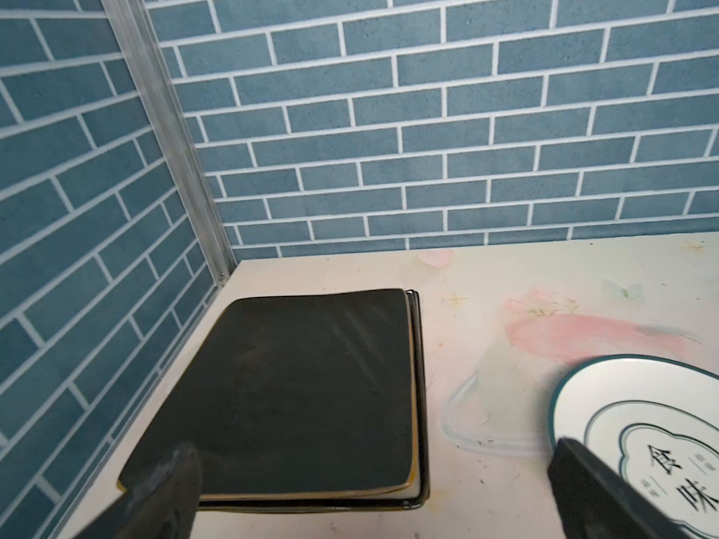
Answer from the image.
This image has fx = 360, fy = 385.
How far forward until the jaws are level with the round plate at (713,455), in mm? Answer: 112 millimetres.
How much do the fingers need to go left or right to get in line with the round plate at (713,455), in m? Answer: Right by 0.260 metres.
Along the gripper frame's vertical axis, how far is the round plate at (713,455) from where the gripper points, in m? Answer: Down by 0.163 metres.
